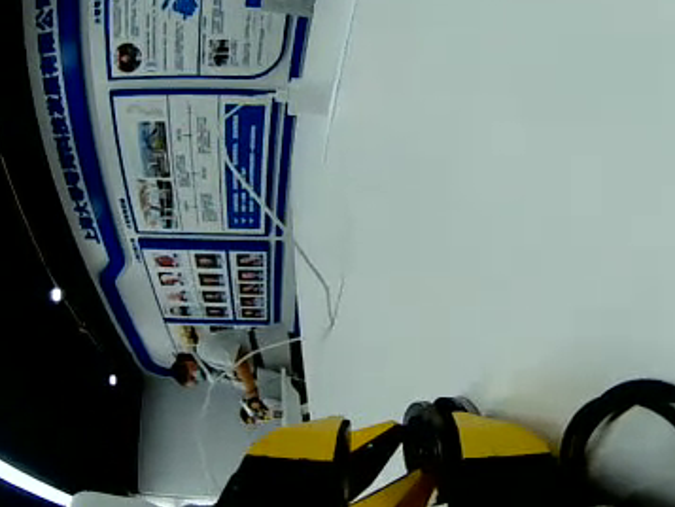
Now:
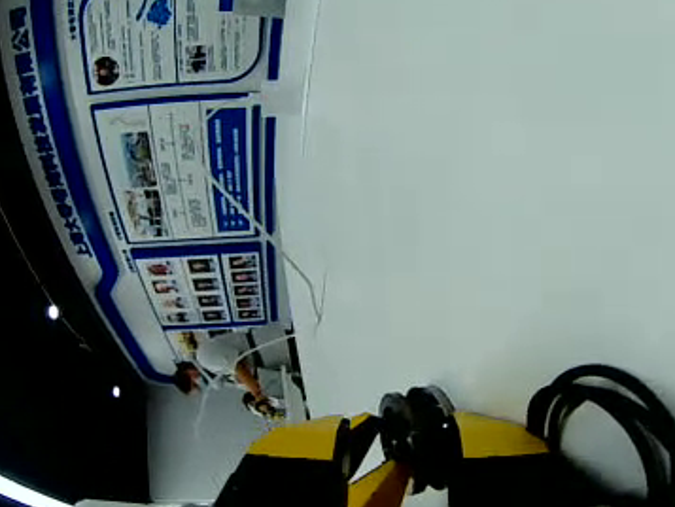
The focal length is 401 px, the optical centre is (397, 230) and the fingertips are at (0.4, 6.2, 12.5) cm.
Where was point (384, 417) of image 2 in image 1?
[410, 425]
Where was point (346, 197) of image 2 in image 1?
[375, 199]
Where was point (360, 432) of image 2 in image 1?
[382, 440]
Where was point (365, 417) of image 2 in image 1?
[390, 425]
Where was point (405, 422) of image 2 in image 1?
[432, 430]
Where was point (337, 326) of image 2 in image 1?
[352, 330]
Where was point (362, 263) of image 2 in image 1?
[388, 267]
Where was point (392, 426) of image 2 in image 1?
[418, 435]
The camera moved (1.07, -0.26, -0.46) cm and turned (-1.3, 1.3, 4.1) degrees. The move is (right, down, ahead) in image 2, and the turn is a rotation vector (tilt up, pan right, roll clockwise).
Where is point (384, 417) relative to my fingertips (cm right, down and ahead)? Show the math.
Same point in image 1: (410, 425)
Lens distortion: too large to triangulate
Depth by eye: about 13.7 cm
Right of the camera: about -0.5 cm
Down from the camera: about 6.9 cm
Offset = (right, down, depth) - fingertips = (-0.5, 6.9, 13.7) - (0.4, 6.2, 12.5) = (-0.9, 0.7, 1.2) cm
Between the fingers? maybe
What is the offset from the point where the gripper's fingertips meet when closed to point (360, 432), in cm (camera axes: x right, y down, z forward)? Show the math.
Same point in image 1: (382, 440)
Lens distortion: too large to triangulate
Depth by eye: about 13.3 cm
Right of the camera: about -1.3 cm
Down from the camera: about 7.4 cm
Offset = (right, down, depth) - fingertips = (-1.3, 7.4, 13.3) - (0.4, 6.2, 12.5) = (-1.7, 1.2, 0.8) cm
Between the fingers? maybe
